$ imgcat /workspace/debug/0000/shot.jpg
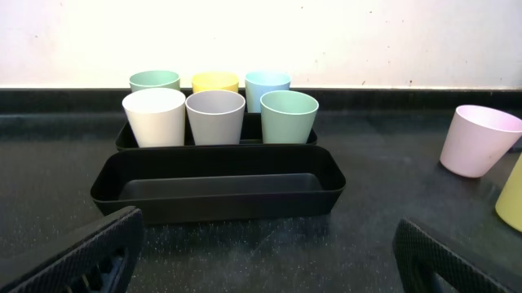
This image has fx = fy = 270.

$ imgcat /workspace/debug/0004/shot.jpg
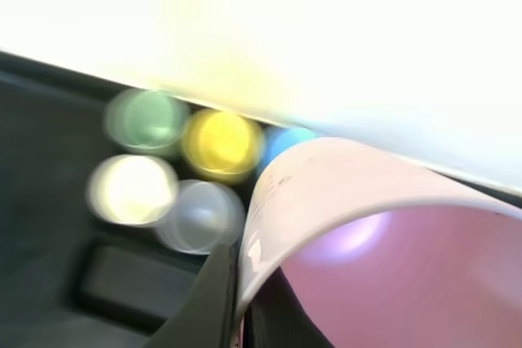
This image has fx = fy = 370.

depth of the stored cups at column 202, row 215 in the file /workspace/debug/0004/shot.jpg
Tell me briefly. Around 39.3 centimetres.
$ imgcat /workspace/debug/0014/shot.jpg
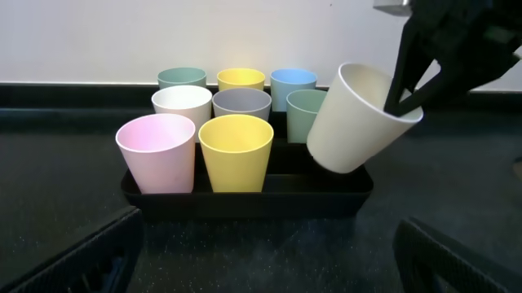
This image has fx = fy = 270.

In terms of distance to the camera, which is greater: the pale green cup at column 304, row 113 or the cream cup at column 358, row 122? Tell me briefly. The pale green cup, it's more distant.
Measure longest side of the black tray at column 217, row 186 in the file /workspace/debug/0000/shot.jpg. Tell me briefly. Estimated 25.8 centimetres.
